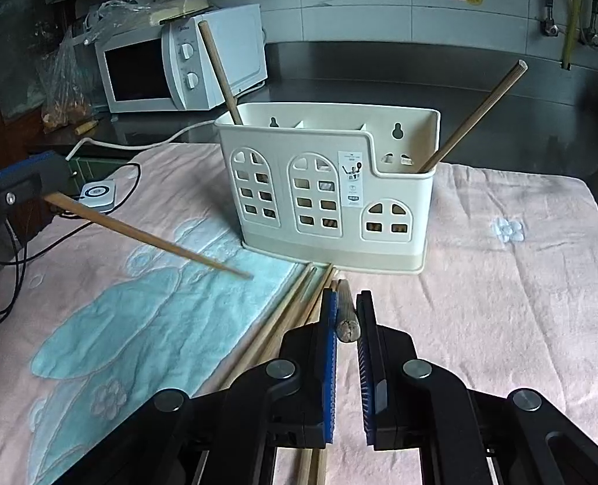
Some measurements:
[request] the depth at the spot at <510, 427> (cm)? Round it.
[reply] approx. 6 cm
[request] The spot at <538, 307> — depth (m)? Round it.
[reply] approx. 0.27 m
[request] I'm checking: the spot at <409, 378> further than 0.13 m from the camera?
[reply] nope
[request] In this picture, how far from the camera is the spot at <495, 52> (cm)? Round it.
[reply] approx. 76 cm
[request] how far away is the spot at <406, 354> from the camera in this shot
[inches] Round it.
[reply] approx. 3 in
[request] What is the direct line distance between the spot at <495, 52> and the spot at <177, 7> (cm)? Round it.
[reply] approx. 92 cm
